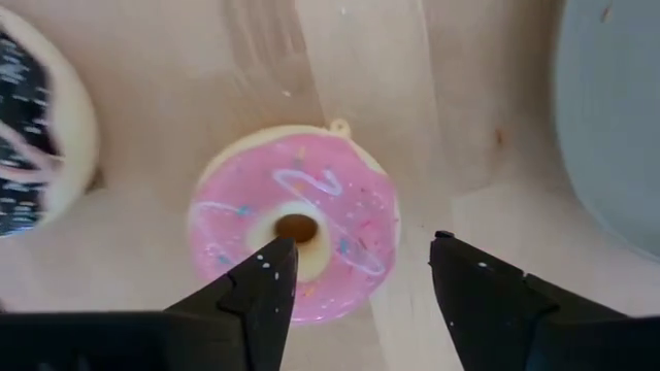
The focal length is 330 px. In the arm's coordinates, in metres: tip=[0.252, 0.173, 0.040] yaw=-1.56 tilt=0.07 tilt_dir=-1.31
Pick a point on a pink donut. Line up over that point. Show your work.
Pink donut: pixel (294, 223)
Going straight down, the gripper lands at: (357, 221)
Error right in the picture: about -0.023 m
Error up in the picture: about -0.003 m
Picture right, in the arm's axes = (cos(yaw), sin(yaw)) = (cos(-1.56), sin(-1.56)) = (0.011, -1.000)
Picture up, in the arm's axes = (-sin(yaw), cos(yaw)) = (1.000, 0.011)
Move = error right * picture right + error up * picture up = -0.023 * (0.011, -1.000) + (-0.003) * (1.000, 0.011) = (-0.003, 0.023) m
Goal = tip + move = (0.252, 0.173) + (-0.003, 0.023) = (0.249, 0.196) m
Length of the move = sqrt((-0.003)^2 + 0.023^2) = 0.023 m
Already lined up (within 0.02 m)? 0.023 >= 0.02, so no
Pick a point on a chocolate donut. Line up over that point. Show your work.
Chocolate donut: pixel (30, 134)
Going straight down, the gripper lands at: (357, 221)
Error right in the picture: about -0.108 m
Error up in the picture: about 0.033 m
Picture right, in the arm's axes = (cos(yaw), sin(yaw)) = (cos(-1.56), sin(-1.56)) = (0.011, -1.000)
Picture up, in the arm's axes = (-sin(yaw), cos(yaw)) = (1.000, 0.011)
Move = error right * picture right + error up * picture up = -0.108 * (0.011, -1.000) + 0.033 * (1.000, 0.011) = (0.032, 0.108) m
Goal = tip + move = (0.252, 0.173) + (0.032, 0.108) = (0.284, 0.281) m
Length of the move = sqrt(0.032^2 + 0.108^2) = 0.113 m
Already lined up (within 0.02 m)? 0.113 >= 0.02, so no
